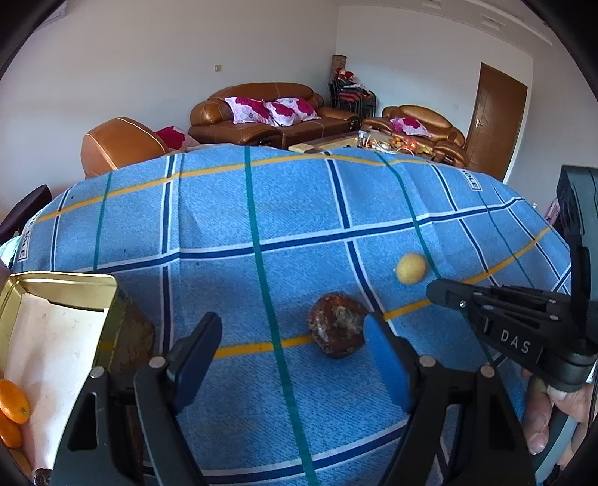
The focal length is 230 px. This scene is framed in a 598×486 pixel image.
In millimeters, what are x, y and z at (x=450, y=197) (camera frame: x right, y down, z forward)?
(195, -72, 225)

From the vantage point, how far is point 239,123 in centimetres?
181.2

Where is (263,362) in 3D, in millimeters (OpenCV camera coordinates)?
(-18, 65, 129)

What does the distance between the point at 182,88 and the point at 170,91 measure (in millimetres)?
139

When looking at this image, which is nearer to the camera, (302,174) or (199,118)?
(302,174)

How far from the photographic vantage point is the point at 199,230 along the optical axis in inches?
6.94

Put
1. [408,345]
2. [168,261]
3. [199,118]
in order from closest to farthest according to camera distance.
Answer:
[408,345] → [168,261] → [199,118]

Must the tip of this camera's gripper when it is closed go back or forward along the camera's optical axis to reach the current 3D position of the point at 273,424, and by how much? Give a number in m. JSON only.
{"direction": "back", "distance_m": 0.029}

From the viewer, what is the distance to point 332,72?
3078 millimetres

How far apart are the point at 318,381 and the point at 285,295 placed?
6.5 cm

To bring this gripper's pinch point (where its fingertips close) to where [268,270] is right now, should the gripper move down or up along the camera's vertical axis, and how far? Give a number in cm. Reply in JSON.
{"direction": "up", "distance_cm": 2.3}

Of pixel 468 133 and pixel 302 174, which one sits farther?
pixel 468 133

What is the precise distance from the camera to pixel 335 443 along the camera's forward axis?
0.304ft

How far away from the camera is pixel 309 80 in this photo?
9.383 ft

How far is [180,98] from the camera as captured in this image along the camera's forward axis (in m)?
1.75

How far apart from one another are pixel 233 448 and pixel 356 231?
7.29 inches

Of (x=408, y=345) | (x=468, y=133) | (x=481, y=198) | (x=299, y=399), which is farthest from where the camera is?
(x=468, y=133)

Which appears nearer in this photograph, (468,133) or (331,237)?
(331,237)

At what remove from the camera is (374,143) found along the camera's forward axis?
1.51 metres

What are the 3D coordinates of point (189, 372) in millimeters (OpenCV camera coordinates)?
(-38, 44, 71)

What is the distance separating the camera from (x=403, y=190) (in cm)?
21.3

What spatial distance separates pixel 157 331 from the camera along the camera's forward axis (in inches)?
5.44

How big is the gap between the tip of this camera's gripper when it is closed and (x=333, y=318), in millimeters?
25

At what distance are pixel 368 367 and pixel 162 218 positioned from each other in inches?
7.77

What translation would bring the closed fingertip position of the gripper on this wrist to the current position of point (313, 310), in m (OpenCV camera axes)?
(0.013, 0.000, 0.009)

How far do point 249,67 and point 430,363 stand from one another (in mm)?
3155

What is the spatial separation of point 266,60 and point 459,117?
10.008 ft
